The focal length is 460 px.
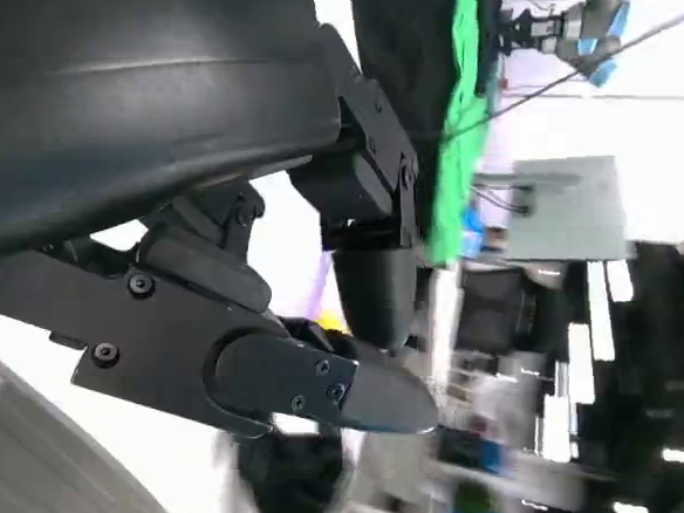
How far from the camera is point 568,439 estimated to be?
4239mm

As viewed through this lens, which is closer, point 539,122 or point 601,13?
point 601,13

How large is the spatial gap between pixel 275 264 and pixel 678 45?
186.3 centimetres

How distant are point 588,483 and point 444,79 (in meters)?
4.584

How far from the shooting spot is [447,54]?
31.29 inches

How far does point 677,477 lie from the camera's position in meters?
3.295

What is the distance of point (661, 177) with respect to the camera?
1879mm

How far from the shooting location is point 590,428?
4236 mm

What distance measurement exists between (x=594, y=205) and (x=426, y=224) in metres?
0.584

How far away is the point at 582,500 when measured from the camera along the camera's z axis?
4.106m

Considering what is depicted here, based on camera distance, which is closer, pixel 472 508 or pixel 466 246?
pixel 466 246

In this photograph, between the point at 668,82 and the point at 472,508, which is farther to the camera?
the point at 472,508

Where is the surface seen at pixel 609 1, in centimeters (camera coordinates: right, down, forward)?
(57.1, -54.6, 97.6)

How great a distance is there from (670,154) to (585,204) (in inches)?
32.47

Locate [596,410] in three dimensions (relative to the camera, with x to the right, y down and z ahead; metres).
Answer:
(2.389, 1.451, 4.232)

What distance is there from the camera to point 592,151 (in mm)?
1906

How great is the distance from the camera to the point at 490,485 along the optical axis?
4344mm

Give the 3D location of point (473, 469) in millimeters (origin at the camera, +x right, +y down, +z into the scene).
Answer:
(1282, 2078, 4410)

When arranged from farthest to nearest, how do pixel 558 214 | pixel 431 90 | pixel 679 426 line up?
pixel 679 426
pixel 558 214
pixel 431 90

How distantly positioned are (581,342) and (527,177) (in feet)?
11.194

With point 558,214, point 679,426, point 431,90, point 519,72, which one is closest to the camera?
point 431,90

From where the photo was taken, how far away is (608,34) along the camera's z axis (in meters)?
1.027

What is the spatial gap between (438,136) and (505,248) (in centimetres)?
54.0
